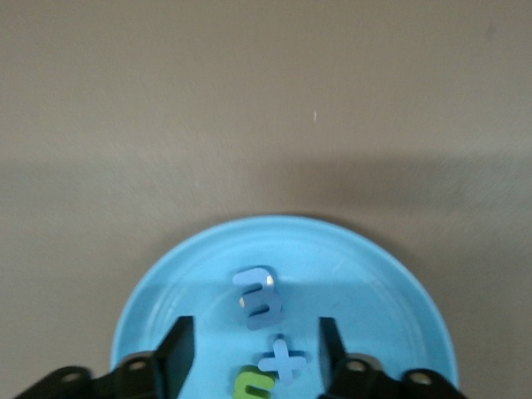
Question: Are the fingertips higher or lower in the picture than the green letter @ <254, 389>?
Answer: higher

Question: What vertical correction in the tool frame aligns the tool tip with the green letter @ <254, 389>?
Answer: down 0.053 meters

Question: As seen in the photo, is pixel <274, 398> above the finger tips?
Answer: no

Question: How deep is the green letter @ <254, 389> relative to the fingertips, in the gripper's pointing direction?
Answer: 0.050 meters

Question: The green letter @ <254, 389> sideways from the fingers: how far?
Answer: left 0.004 meters

